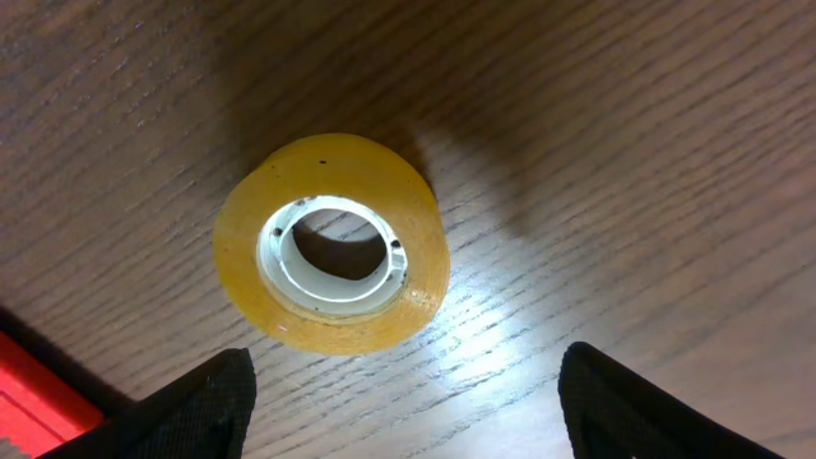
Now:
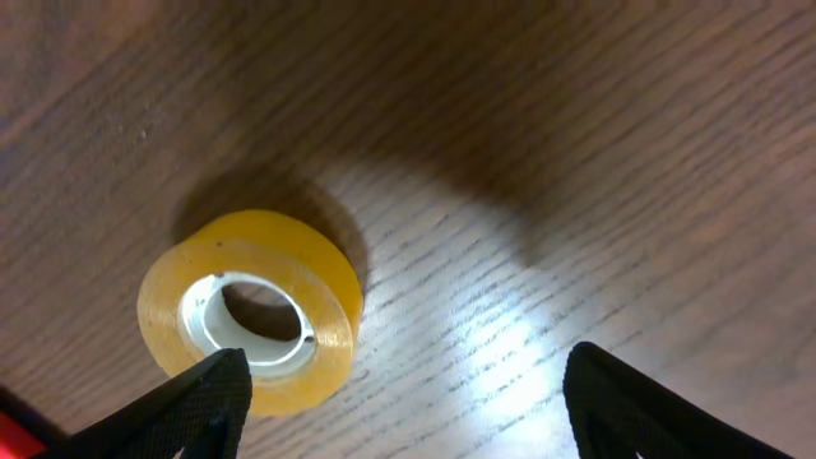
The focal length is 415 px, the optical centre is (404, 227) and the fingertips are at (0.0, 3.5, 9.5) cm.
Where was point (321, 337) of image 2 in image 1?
[415, 272]
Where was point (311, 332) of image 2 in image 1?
[403, 265]
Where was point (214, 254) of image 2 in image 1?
[315, 173]
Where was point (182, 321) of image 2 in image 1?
[259, 250]
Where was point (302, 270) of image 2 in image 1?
[408, 199]
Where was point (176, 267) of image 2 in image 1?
[267, 185]
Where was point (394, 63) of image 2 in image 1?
out of view
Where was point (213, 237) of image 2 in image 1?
[312, 155]
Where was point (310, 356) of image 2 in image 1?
[396, 292]
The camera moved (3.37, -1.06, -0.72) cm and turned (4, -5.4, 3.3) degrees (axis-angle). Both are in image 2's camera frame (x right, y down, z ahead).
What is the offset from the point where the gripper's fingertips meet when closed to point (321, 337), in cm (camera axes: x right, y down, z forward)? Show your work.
Match in image 1: (415, 272)
Lens distortion: small
Corrected for the turn = (415, 272) rotated by (-4, 5.4, -3.3) degrees = (458, 300)
Shift in x = 458 - 321 = 137 px
Pixels from centre = 458 - 404 = 54 px
Depth = (focal length * move right - pixels from centre * move ahead) / shift = (415 * 3.37 - 54 * (-0.72)) / 137 = (1398.55 - (-38.88)) / 137 = 1437.43 / 137 = 10.5 cm
Right of the camera = (x - centre x) * depth / focal length = (321 - 404) * 10.5 / 415 = -2.1 cm
Down from the camera = (y - centre y) * depth / focal length = (337 - 227) * 10.5 / 415 = 2.8 cm
From the fingertips = (right, down, depth) - fingertips = (-2.1, 2.8, 10.5) - (0.0, 3.5, 9.5) = (-2.1, -0.7, 1.0) cm
Between the fingers? maybe
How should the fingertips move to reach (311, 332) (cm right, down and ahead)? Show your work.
Match in image 1: (403, 265)
Lens distortion: small
Corrected for the turn = (403, 265) rotated by (-4, 5.4, -3.3) degrees = (445, 294)
Shift in x = 445 - 311 = 134 px
Pixels from centre = 445 - 404 = 41 px
Depth = (focal length * move right - pixels from centre * move ahead) / shift = (415 * 3.37 - 41 * (-0.72)) / 134 = (1398.55 - (-29.52)) / 134 = 1428.07 / 134 = 10.7 cm
Right of the camera = (x - centre x) * depth / focal length = (311 - 404) * 10.7 / 415 = -2.4 cm
Down from the camera = (y - centre y) * depth / focal length = (332 - 227) * 10.7 / 415 = 2.7 cm
From the fingertips = (right, down, depth) - fingertips = (-2.4, 2.7, 10.7) - (0.0, 3.5, 9.5) = (-2.4, -0.8, 1.2) cm
Between the fingers? maybe
